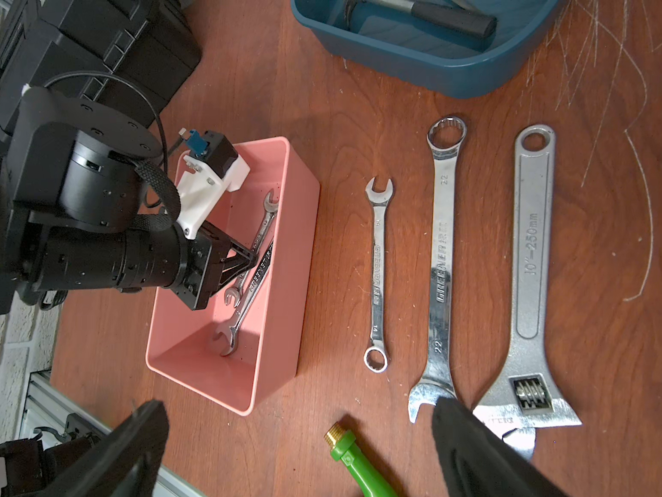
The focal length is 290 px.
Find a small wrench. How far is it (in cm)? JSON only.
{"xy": [380, 197], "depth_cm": 29.2}
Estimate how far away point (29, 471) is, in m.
0.391
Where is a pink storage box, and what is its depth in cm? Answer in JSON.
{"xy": [239, 378], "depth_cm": 31.3}
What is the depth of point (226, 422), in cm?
36.1
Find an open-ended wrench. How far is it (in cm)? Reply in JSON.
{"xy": [434, 387], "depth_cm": 24.4}
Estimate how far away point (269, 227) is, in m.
0.360
